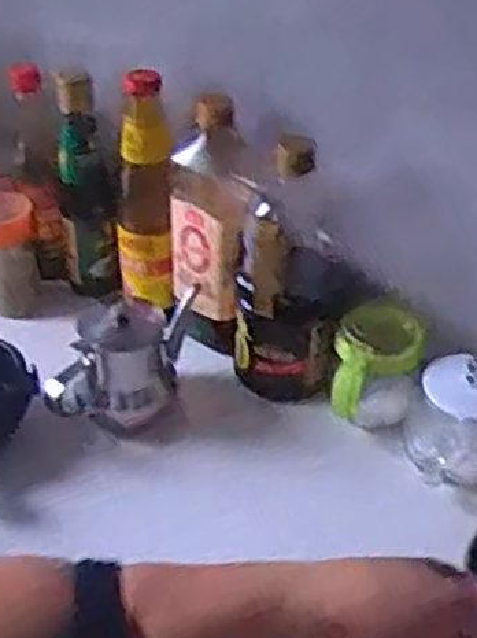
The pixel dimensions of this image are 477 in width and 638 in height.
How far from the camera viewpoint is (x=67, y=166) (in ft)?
3.085

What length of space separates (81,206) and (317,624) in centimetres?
64.8

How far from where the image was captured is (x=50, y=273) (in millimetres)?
1016

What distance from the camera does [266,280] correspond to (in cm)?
87.4

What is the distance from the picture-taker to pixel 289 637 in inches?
16.04

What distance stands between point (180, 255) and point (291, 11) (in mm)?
849

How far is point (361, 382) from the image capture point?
2.672 ft

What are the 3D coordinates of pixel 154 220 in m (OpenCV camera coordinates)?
(-0.089, -0.104, 0.947)

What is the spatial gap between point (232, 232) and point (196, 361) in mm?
159

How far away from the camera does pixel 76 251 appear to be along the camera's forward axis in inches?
39.04

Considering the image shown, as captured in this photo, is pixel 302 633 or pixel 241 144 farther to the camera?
pixel 241 144

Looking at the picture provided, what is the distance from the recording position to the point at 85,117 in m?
0.901

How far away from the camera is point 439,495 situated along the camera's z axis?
31.50 inches

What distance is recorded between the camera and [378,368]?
31.97 inches

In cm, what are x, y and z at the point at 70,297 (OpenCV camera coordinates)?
(-18.8, -2.5, 100.6)

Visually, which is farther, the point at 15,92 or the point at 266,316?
the point at 15,92

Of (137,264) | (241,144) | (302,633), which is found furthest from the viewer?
(137,264)

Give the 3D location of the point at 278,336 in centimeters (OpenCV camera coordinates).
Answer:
(3.8, 1.7, 86.3)

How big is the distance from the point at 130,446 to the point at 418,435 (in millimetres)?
266

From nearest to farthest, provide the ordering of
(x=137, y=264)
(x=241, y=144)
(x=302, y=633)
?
(x=302, y=633)
(x=241, y=144)
(x=137, y=264)

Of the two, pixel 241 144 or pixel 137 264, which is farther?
pixel 137 264

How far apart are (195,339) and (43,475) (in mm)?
226

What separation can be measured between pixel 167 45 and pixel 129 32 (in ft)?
0.257
